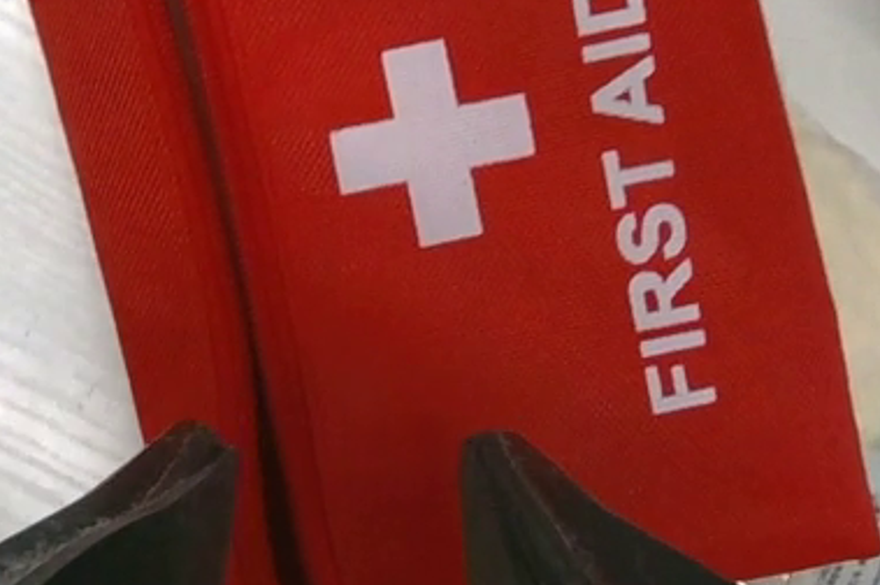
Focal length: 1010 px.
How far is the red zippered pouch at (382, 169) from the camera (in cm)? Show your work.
Physical size ≈ 12.9 cm
Edges: (95, 238), (773, 77)
Apparent size = √((773 − 95)² + (238 − 77)²) = 697 px
Depth = focal length × physical size ÷ apparent size = 1010 × 12.9 ÷ 697 = 18.7 cm
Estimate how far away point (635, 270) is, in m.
0.183
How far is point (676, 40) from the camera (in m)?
0.181
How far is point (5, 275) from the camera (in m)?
0.197
